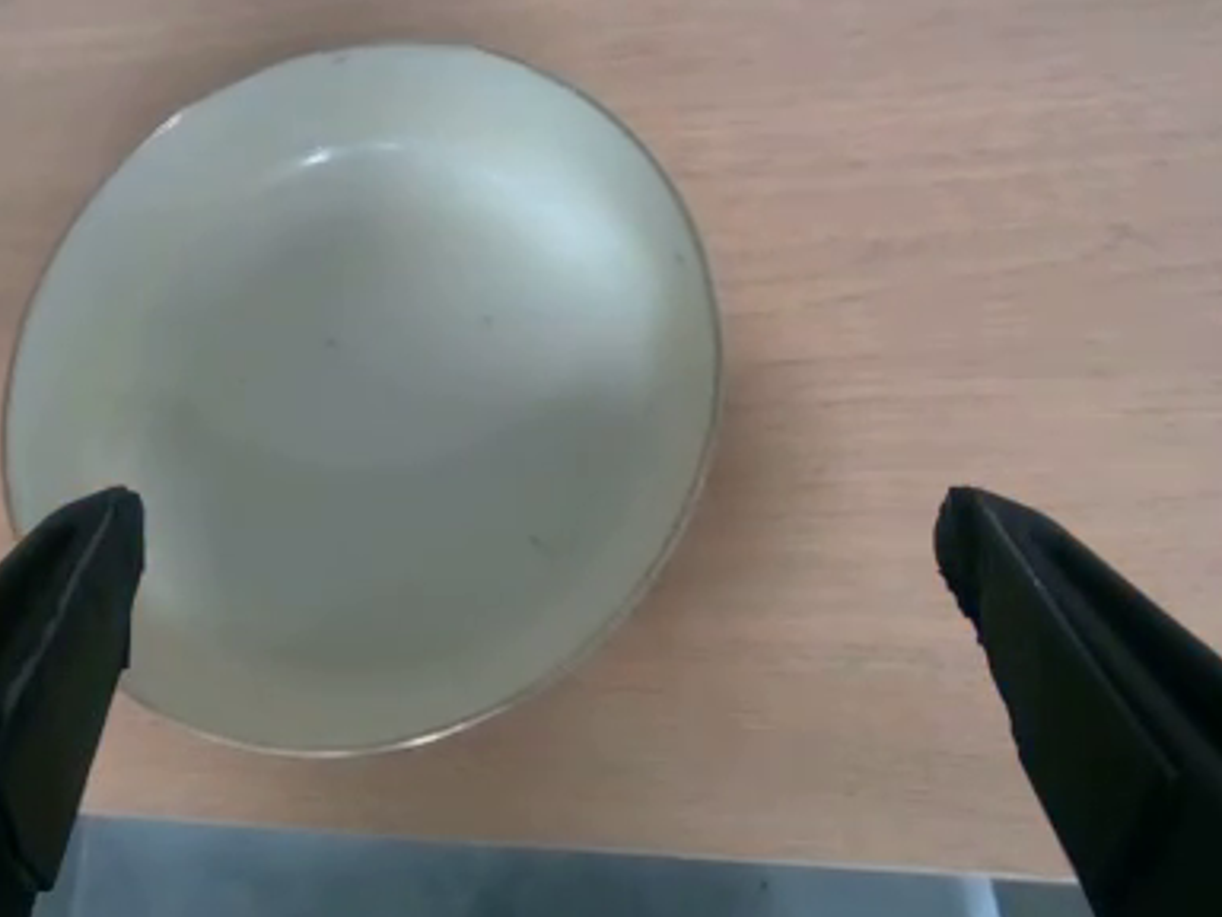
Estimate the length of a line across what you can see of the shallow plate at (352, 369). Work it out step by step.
Actual size ≈ 15.2 cm
Endpoints: (177, 115), (561, 670)
Size in the image = √((561 - 177)² + (670 - 115)²) = 675 px
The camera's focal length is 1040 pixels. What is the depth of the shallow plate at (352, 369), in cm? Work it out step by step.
Distance from the camera = focal length · actual size / size in the image = 1040 · 15.2 / 675 = 23.4 cm
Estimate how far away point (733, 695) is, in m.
0.207
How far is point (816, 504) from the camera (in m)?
0.215
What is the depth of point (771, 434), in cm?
22.1
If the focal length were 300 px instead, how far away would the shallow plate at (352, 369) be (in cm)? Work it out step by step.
Distance from the camera = focal length · actual size / size in the image = 300 · 15.2 / 675 = 6.8 cm
